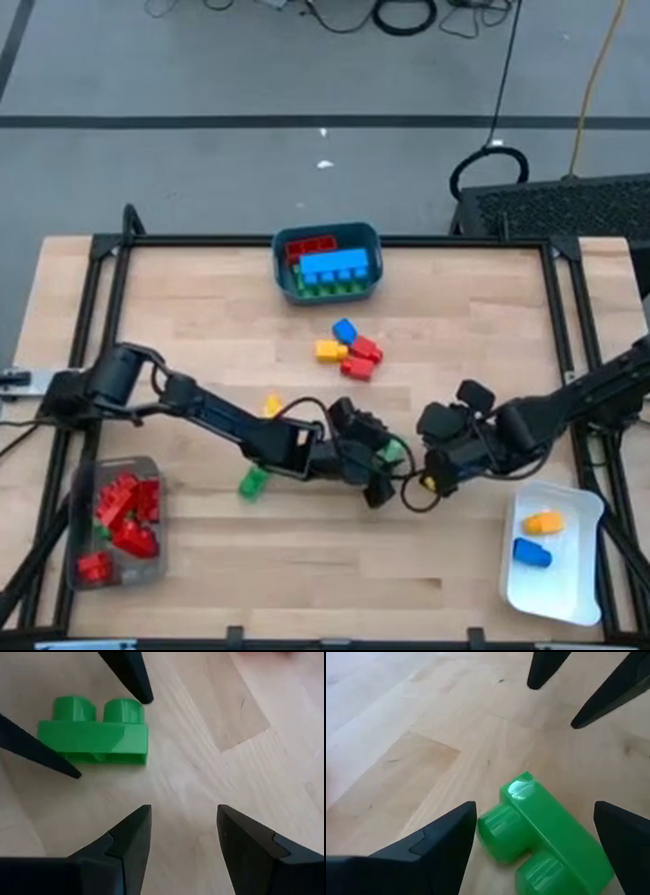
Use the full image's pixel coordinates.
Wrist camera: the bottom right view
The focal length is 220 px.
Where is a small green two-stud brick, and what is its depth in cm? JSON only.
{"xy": [547, 842], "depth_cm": 9.4}
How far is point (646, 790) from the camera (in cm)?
14.4
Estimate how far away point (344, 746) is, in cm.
15.1
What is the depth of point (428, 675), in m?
0.200
